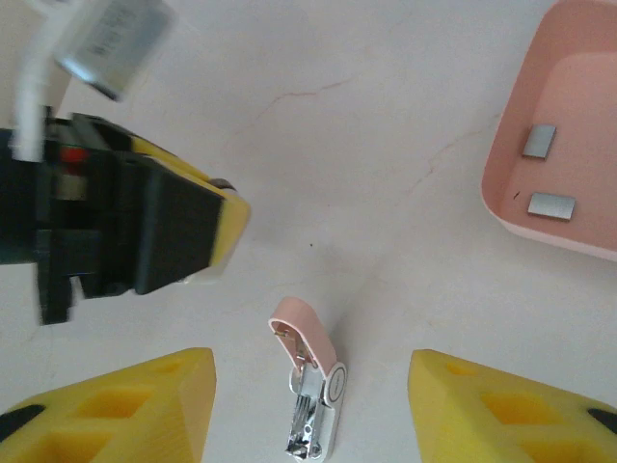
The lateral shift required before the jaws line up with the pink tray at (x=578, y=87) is 15.5 cm to the right.
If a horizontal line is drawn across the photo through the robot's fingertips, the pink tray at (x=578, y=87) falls above it.
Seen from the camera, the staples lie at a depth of 21.6 cm.
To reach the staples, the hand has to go right.
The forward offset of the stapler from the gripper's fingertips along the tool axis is 9.1 cm.
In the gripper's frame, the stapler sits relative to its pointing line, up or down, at 11.6 cm down.
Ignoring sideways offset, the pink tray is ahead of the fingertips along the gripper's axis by 16.5 cm.
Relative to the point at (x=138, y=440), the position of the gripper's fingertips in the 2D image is higher.
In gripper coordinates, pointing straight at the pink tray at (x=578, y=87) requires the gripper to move up.
